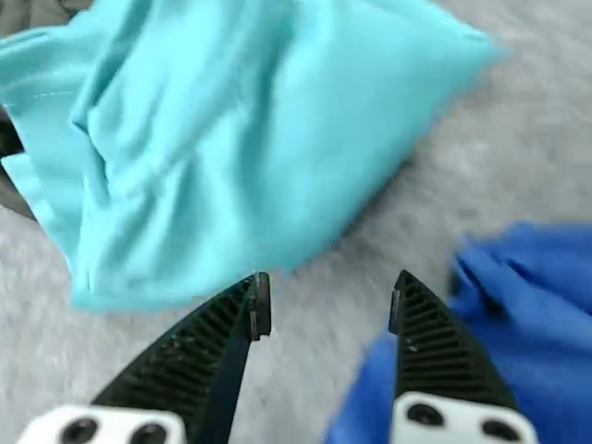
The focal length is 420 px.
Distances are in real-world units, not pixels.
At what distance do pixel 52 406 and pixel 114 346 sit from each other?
0.129 ft

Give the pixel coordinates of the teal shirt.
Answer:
(231,139)

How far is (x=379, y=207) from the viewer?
0.18 metres

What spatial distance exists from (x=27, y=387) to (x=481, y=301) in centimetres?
20.1

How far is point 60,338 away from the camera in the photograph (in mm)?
188

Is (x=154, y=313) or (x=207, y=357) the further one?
(x=154, y=313)

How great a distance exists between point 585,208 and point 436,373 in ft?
0.45

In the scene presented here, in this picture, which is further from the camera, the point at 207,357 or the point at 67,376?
the point at 67,376

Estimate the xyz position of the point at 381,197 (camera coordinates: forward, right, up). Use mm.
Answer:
(181, 42, 8)

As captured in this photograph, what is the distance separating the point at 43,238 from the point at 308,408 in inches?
5.47

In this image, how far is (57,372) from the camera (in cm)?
18.7

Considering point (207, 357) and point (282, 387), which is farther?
point (282, 387)

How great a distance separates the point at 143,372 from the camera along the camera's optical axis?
8.8 cm

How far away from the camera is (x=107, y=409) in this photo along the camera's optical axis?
76 mm

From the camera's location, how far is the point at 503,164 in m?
0.18

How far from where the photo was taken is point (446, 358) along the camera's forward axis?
0.09 m

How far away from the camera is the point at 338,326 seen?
0.18 m

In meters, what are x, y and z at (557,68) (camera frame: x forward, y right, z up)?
(0.179, 0.116, 0.063)
